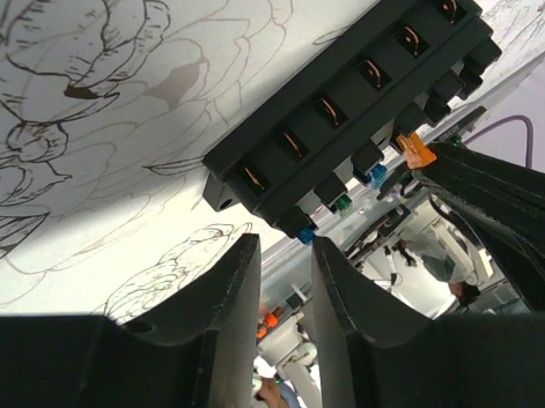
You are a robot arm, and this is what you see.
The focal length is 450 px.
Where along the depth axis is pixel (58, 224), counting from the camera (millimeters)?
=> 108 millimeters.
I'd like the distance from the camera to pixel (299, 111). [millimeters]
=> 133 millimeters.
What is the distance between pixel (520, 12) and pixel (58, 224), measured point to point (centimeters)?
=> 29.8 centimeters.
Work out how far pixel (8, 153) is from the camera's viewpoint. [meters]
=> 0.078 meters.
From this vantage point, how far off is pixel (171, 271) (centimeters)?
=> 20.8 centimeters.
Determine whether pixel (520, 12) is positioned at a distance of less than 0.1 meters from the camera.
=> Nope.
